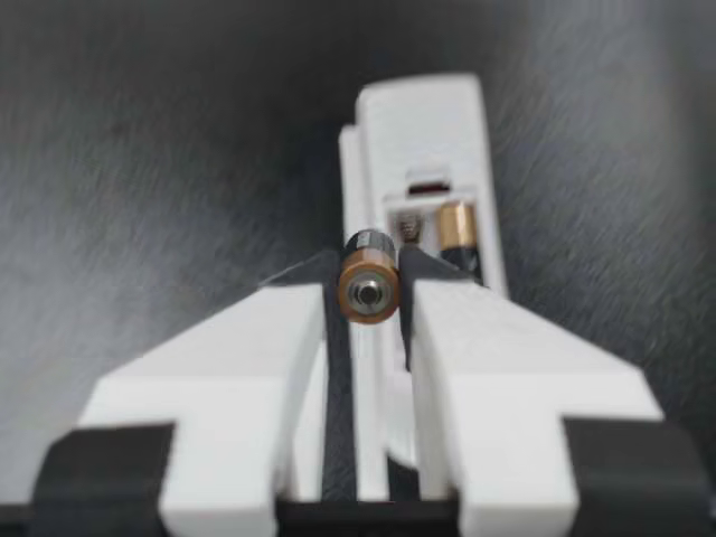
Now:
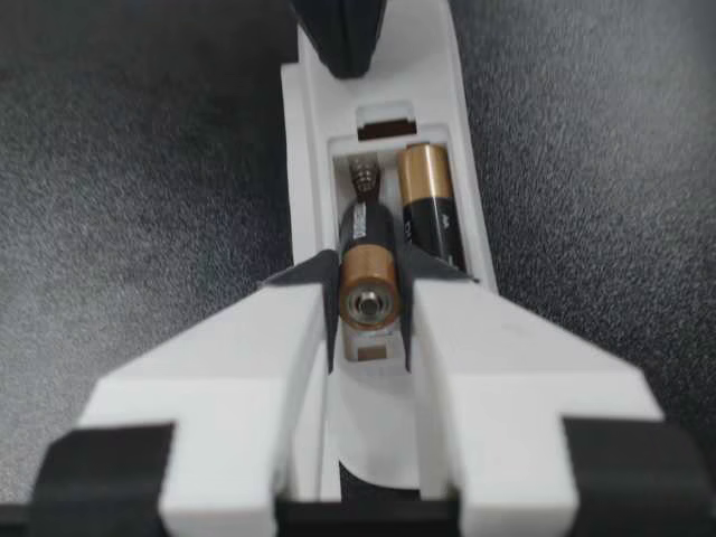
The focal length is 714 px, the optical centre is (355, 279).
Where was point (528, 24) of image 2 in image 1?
[538, 101]
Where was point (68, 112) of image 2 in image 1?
[166, 163]
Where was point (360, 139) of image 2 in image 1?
[408, 196]
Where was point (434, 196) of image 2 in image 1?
[463, 243]
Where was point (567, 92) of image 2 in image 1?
[569, 158]
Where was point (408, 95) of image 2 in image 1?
[445, 163]
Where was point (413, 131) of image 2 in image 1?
[449, 191]
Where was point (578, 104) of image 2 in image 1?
[577, 168]
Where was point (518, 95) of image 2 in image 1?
[529, 160]
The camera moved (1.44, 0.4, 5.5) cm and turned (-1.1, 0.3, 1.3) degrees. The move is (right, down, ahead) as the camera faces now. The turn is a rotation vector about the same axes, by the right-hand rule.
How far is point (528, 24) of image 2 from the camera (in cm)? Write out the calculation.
Match in image 1: (538, 101)
Lens distortion: small
Without the rotation = (538, 101) rotated by (1.1, -0.3, -1.3) degrees = (531, 83)
Disparity in y = 83 - 24 = 59 px
Pixels from centre = 83 - 279 = -196 px
Depth = (focal length * move down - pixels from centre * move ahead) / disparity = (714 * 0.4 - (-196) * 5.5) / 59 = (285.6 - (-1078)) / 59 = 1363.6 / 59 = 23.1 cm
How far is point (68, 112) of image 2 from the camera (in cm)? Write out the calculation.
Match in image 1: (166, 163)
Lens distortion: small
Without the rotation = (166, 163) rotated by (1.1, -0.3, -1.3) degrees = (159, 153)
Disparity in x = 159 - 68 = 91 px
Pixels from centre = 159 - 355 = -196 px
Depth = (focal length * move right - pixels from centre * move ahead) / disparity = (714 * 1.44 - (-196) * 5.5) / 91 = (1028.16 - (-1078)) / 91 = 2106.16 / 91 = 23.1 cm
